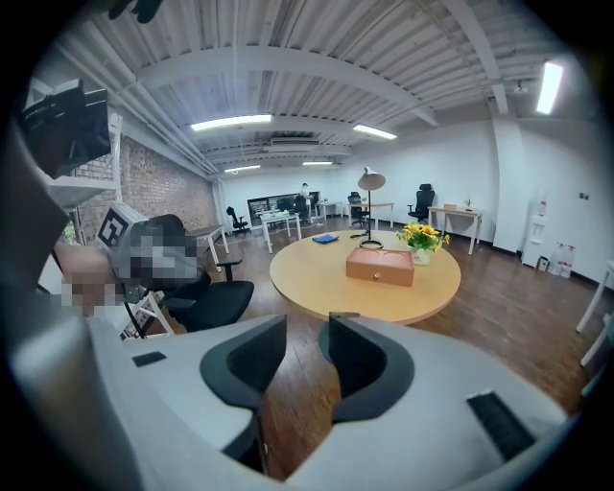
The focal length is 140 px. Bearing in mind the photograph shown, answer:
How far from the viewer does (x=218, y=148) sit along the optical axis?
131.28 inches

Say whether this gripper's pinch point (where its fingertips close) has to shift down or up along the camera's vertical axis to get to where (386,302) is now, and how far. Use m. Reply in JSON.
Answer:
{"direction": "down", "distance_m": 0.127}

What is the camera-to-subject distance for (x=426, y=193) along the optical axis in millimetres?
2837

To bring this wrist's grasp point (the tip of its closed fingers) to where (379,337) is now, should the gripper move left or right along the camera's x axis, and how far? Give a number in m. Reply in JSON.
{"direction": "right", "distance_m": 0.043}

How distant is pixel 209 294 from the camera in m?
0.920

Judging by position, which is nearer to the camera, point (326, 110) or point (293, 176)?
point (326, 110)

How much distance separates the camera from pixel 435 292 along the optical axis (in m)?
0.378

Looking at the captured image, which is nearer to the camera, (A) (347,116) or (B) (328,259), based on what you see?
(B) (328,259)

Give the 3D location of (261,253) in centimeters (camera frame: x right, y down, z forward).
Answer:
(-96.4, 21.9, 295.1)

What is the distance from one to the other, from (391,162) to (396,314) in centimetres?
474.1

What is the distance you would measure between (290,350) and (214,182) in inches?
241.49

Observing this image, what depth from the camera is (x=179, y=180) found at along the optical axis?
251.9 cm

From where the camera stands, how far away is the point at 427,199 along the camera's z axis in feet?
9.298

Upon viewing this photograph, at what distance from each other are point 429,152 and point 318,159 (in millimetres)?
3936

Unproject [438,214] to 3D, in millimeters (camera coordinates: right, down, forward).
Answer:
(3047, -670, 2644)

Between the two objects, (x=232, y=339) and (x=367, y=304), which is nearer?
(x=232, y=339)

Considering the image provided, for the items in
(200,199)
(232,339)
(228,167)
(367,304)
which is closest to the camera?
(232,339)

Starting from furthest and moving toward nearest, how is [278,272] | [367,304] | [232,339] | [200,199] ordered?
[200,199] > [278,272] > [367,304] > [232,339]

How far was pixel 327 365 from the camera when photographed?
2.526ft

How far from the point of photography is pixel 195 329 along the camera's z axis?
0.688 m

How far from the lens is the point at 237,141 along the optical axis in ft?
10.659

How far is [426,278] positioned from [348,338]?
0.577m

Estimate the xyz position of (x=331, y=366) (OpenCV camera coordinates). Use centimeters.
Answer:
(15.5, 79.8, 76.0)

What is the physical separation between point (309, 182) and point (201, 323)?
572.1 centimetres

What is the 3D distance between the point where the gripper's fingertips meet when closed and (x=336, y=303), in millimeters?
354

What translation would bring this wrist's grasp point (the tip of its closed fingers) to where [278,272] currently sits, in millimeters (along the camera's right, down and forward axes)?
(-122, 80, 530)

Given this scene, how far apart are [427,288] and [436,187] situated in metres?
3.927
